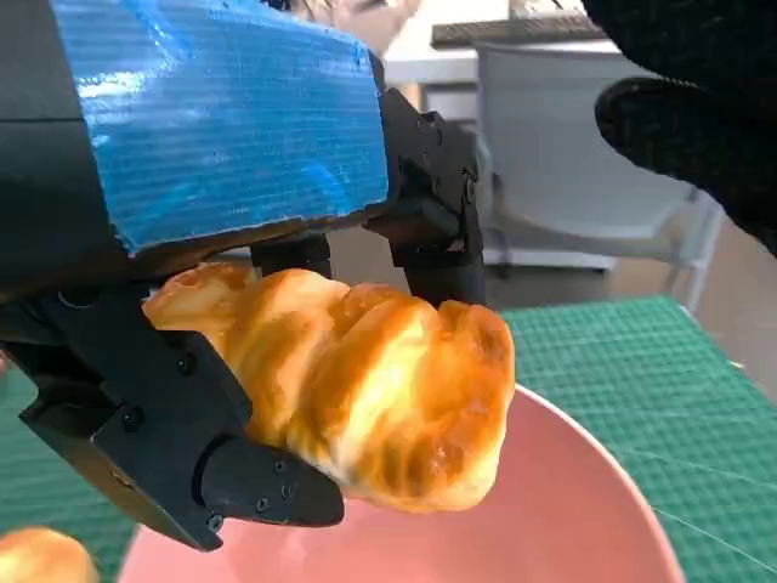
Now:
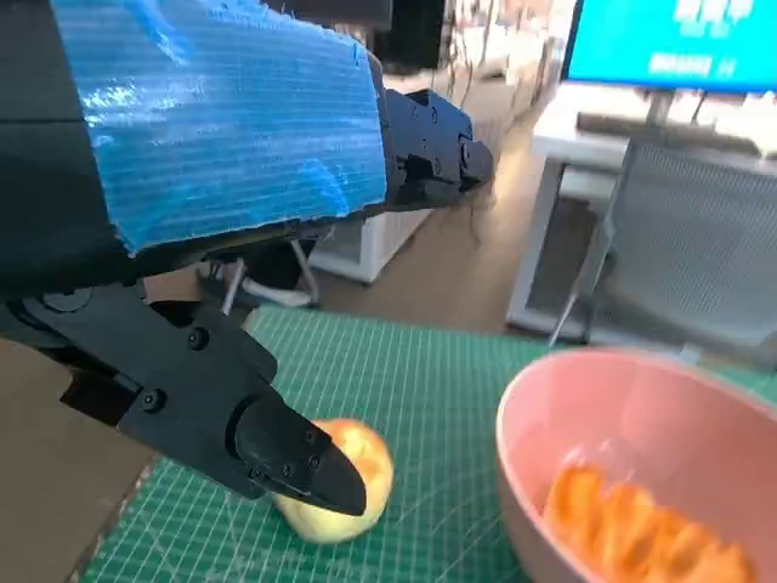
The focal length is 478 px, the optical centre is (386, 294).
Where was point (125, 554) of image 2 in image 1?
out of view
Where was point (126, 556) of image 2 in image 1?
out of view
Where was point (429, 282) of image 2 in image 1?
[333, 240]
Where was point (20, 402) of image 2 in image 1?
out of view
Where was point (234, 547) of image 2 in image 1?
out of view
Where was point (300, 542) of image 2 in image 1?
out of view
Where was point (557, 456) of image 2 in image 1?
hidden
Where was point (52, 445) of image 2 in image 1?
out of view
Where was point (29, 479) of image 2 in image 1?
out of view
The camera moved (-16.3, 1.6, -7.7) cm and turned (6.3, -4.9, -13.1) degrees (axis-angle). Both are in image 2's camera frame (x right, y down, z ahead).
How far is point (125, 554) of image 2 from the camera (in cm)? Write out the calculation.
Same point in image 1: out of view, so can't triangulate
Estimated depth: about 27.4 cm
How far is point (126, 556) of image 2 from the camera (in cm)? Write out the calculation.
Same point in image 1: out of view, so can't triangulate
Estimated depth: about 27.3 cm
